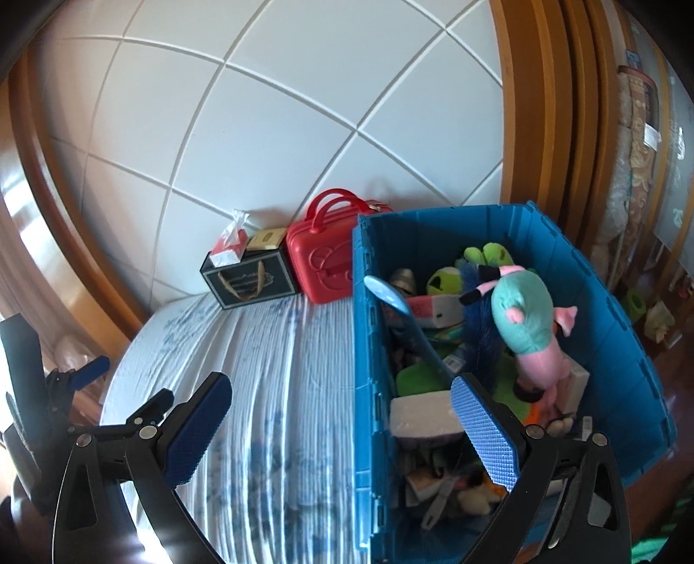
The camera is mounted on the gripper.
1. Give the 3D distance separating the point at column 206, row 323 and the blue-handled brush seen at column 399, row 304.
I get 754 millimeters.
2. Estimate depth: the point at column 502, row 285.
I'd estimate 283 millimeters.
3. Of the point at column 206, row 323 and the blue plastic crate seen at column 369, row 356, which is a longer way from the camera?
The point at column 206, row 323 is further.
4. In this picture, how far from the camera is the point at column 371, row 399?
I'd say 258 millimeters.
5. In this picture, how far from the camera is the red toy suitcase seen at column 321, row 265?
Maybe 681 millimeters.
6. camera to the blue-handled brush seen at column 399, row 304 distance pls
The depth is 321 millimeters.
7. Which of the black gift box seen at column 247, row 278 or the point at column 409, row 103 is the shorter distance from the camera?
The closer one is the point at column 409, row 103.
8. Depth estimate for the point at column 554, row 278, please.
Roughly 403 millimeters from the viewpoint.
